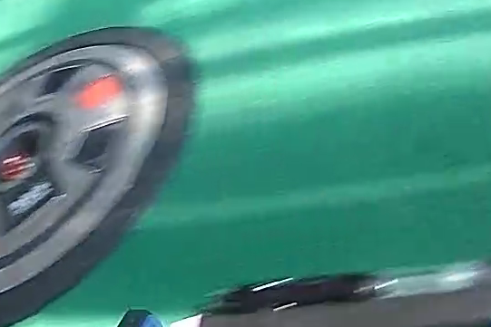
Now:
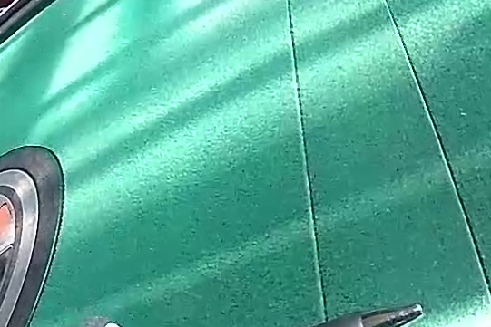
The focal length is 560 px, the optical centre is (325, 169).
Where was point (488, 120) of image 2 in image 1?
out of view
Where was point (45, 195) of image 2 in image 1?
[174, 76]
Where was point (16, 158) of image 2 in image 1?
[121, 35]
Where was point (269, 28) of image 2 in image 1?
out of view
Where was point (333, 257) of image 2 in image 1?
out of view
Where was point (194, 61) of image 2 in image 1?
out of view
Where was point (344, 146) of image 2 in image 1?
out of view
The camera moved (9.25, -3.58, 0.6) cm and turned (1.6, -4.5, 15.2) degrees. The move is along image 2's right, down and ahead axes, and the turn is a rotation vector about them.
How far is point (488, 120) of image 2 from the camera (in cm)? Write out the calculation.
In image 1: out of view, so can't triangulate
Estimated depth ~ 17.9 cm
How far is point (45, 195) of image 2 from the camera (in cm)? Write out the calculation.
In image 1: (174, 76)
Lens distortion: too large to triangulate
Estimated depth ~ 29.6 cm
